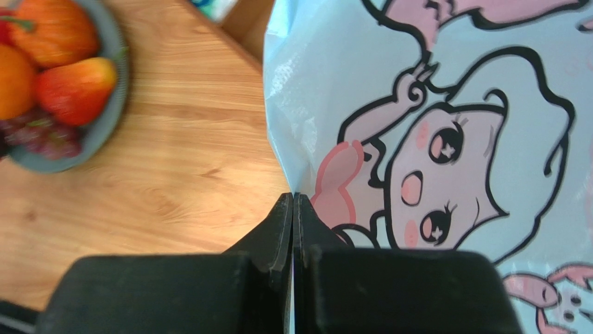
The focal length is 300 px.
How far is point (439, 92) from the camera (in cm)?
25.6
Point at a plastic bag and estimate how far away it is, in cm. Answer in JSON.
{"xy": [429, 96], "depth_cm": 25.7}
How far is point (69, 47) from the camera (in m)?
0.31
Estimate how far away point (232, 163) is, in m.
0.31
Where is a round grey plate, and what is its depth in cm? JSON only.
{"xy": [99, 129], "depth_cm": 33.1}
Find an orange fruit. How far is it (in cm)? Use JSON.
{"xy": [17, 70], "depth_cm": 28.6}
